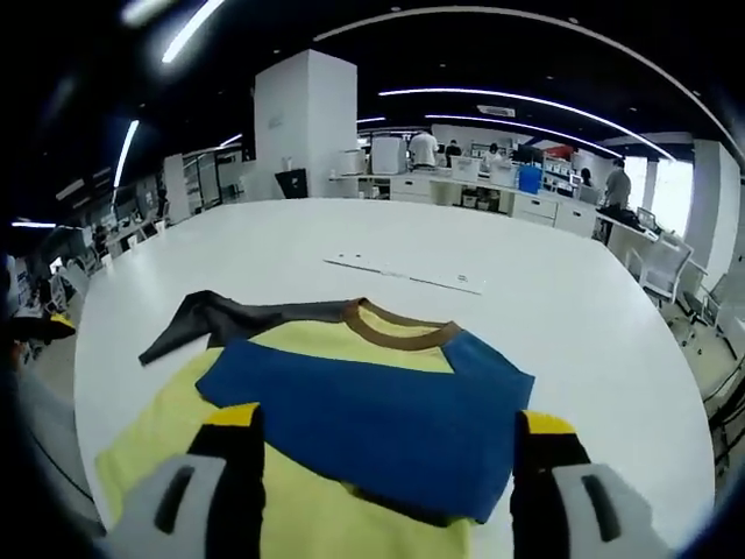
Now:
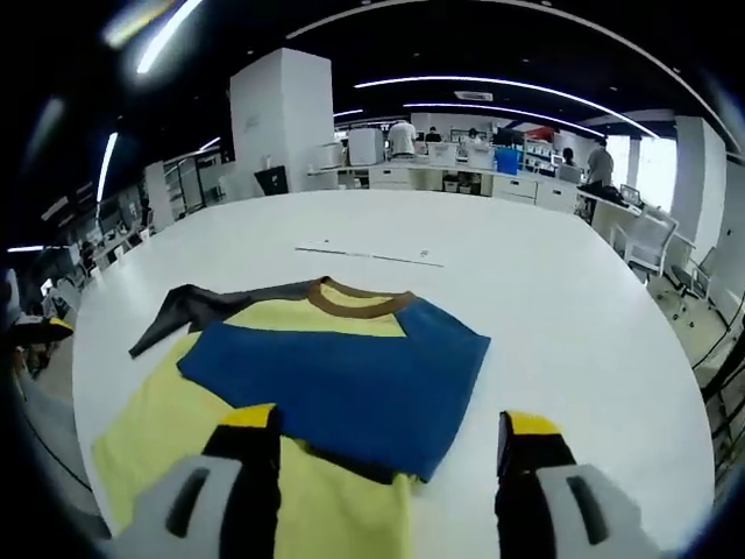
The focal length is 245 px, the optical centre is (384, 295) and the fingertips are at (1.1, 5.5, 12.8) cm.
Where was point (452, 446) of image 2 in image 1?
[505, 489]
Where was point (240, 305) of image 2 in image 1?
[269, 323]
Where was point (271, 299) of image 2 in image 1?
[305, 320]
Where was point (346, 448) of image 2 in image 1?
[391, 492]
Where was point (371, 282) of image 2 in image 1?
[409, 306]
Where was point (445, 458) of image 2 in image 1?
[501, 500]
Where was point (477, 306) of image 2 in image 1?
[513, 333]
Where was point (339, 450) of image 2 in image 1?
[385, 493]
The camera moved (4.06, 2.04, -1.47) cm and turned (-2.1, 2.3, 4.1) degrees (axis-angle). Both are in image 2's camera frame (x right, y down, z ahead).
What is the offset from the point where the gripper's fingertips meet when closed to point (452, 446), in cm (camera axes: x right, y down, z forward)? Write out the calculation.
In image 1: (505, 489)
Lens distortion: too large to triangulate
Depth ≈ 14.8 cm
Right of the camera ≈ 4.9 cm
Down from the camera ≈ 10.9 cm
Offset = (right, down, depth) - fingertips = (4.9, 10.9, 14.8) - (1.1, 5.5, 12.8) = (3.8, 5.4, 2.0) cm
Would the fingertips close on that exact spot? no
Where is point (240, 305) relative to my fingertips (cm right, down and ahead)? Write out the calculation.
In image 1: (269, 323)
Lens distortion: too large to triangulate
Depth ≈ 29.3 cm
Right of the camera ≈ -19.6 cm
Down from the camera ≈ 1.3 cm
Offset = (right, down, depth) - fingertips = (-19.6, 1.3, 29.3) - (1.1, 5.5, 12.8) = (-20.7, -4.2, 16.5) cm
Would the fingertips close on that exact spot? no
